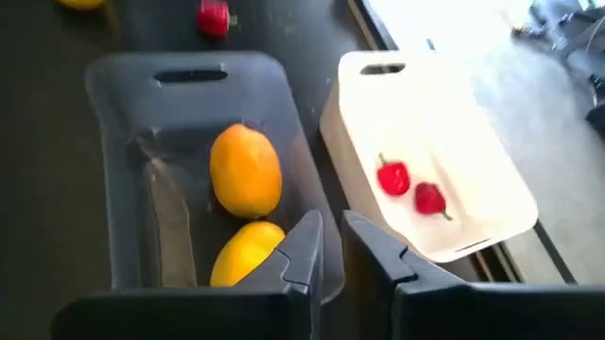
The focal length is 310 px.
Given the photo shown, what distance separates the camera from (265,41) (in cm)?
37.5

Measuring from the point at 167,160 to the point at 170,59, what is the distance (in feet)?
0.286

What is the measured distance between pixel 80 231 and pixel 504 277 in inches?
15.32

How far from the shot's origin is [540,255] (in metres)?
1.420

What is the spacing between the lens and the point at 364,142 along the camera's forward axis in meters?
0.345

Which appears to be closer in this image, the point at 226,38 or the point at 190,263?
the point at 190,263

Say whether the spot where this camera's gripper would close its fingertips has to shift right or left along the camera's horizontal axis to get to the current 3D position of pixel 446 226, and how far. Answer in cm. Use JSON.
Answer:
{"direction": "right", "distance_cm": 13.9}

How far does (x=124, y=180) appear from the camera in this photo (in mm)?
254

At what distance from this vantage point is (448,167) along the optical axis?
1.133 feet

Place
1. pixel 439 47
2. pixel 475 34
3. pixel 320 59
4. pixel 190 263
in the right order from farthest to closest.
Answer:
pixel 475 34
pixel 439 47
pixel 320 59
pixel 190 263

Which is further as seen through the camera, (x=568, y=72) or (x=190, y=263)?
(x=568, y=72)

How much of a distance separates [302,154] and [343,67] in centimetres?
9.9

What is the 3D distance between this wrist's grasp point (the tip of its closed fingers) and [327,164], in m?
0.214

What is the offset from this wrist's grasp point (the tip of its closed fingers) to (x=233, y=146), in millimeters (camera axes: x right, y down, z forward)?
(-67, -37, 126)

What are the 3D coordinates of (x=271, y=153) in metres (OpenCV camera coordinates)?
(-0.028, -0.014, 0.244)

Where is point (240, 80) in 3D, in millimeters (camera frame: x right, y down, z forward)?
(-57, -77, 264)

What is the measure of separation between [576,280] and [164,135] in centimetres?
186.9

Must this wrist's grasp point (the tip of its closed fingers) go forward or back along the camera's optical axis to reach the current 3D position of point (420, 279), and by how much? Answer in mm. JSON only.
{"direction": "back", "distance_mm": 49}

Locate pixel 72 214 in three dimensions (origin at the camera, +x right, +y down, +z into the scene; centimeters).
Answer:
(-18.1, 3.4, 23.5)

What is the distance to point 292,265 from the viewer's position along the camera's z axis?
0.065 metres

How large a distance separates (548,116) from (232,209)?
2369 millimetres

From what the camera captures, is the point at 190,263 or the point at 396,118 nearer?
the point at 190,263

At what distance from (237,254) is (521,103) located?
2.275 m

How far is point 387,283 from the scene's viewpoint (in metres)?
0.063

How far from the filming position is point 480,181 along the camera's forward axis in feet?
1.021

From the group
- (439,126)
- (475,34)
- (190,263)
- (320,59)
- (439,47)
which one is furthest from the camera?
(475,34)

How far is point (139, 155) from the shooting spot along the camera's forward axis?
0.267 meters
